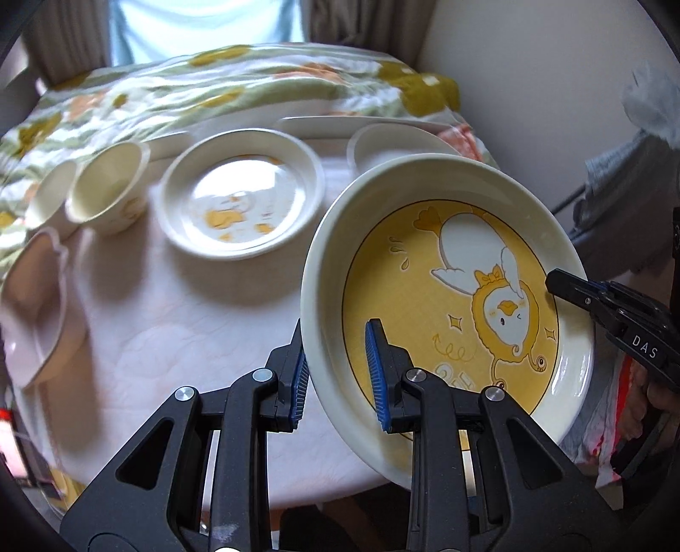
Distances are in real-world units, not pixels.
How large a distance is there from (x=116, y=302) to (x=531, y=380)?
35.7cm

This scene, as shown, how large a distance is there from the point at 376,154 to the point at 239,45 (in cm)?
102.9

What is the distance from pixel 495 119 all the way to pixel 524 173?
0.237m

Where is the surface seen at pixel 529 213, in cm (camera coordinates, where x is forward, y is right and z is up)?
(15.6, 14.1, 3.4)

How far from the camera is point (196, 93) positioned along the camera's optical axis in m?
0.613

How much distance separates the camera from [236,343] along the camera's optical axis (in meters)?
0.202

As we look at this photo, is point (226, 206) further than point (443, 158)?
Yes

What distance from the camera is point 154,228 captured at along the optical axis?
0.230 metres

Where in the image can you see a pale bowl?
(34, 302)

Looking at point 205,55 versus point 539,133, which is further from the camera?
point 205,55

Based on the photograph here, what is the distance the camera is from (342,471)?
0.166 m

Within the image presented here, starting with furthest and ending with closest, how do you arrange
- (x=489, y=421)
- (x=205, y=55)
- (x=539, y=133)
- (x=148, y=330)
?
(x=205, y=55)
(x=539, y=133)
(x=148, y=330)
(x=489, y=421)

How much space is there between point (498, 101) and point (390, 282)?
3.229 feet

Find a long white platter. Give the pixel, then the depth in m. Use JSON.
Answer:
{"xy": [340, 123], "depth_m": 0.312}

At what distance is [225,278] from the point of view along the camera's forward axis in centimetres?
22.5

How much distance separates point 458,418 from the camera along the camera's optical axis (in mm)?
66

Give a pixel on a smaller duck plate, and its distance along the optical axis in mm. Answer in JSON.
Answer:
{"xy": [240, 195], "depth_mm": 266}

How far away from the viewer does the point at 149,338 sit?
7.26 inches

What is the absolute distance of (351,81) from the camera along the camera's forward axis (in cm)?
75.8

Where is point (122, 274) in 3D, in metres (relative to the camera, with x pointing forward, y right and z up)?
(0.201, -0.226, -0.016)
